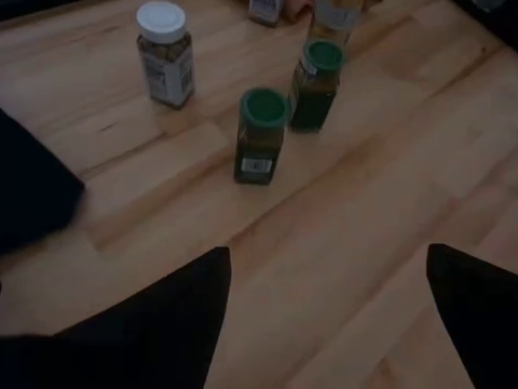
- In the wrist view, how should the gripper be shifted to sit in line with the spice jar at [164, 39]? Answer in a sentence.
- Move 138 mm left and 84 mm up to align with the spice jar at [164, 39].
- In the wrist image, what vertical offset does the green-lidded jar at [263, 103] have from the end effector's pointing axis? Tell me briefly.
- 28 mm up in the wrist view.
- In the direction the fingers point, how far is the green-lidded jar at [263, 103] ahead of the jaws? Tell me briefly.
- Around 224 mm forward.
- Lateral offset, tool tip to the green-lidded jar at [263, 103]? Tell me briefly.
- Roughly 41 mm left for the green-lidded jar at [263, 103].
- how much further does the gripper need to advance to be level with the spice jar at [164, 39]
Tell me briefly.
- About 265 mm along the axis.
